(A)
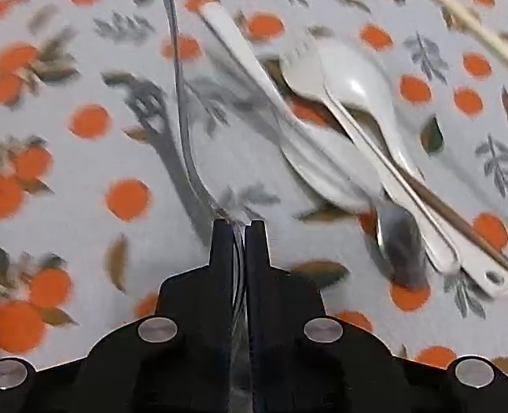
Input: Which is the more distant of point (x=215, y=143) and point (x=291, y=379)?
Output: point (x=215, y=143)
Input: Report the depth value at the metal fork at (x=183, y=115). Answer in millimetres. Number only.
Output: 236
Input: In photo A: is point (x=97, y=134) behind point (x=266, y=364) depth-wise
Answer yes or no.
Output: Yes
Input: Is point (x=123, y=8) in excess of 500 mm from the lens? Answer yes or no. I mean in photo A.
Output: No
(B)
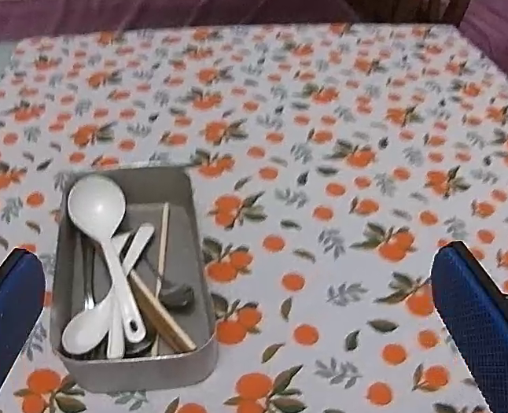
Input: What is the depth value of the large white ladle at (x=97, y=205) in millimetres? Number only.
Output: 445
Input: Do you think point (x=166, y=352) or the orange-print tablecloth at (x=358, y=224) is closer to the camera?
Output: point (x=166, y=352)
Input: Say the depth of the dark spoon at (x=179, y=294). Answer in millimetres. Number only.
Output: 395
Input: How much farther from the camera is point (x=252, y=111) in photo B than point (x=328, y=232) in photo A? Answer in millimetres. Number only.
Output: 414
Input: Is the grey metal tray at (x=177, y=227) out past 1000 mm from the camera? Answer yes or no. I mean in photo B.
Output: No
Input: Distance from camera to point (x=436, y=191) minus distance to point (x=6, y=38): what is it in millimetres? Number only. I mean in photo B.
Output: -482
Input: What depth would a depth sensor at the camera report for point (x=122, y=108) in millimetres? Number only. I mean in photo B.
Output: 619
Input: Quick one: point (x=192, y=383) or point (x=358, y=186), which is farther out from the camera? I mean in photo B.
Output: point (x=358, y=186)
